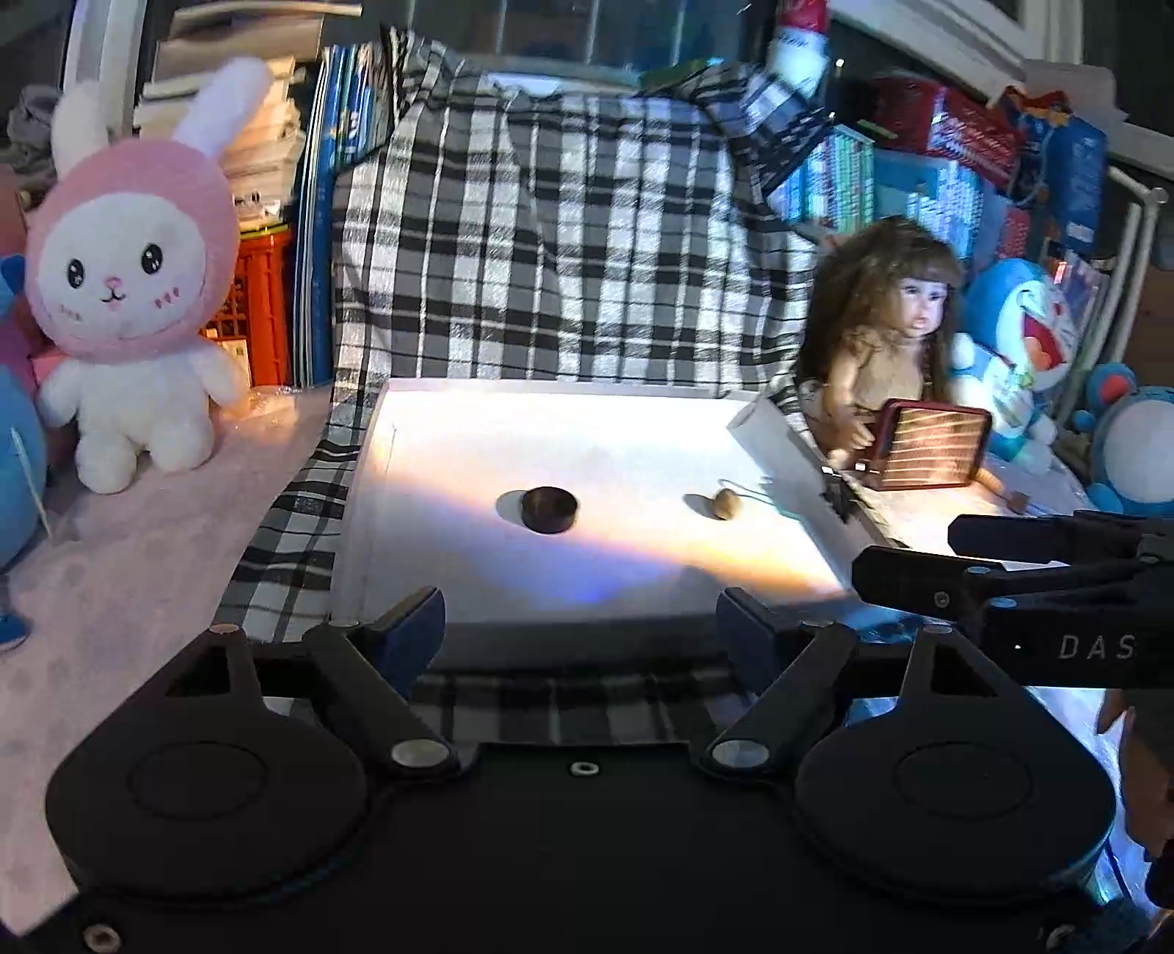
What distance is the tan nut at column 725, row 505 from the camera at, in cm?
33.9 centimetres.

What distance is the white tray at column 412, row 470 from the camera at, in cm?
33.6 centimetres.

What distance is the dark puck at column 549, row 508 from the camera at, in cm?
31.5 centimetres.

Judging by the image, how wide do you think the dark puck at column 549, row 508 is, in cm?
My estimate is 3.2 centimetres.

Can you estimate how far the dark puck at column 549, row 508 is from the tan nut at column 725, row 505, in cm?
Roughly 11.2 centimetres in a straight line.

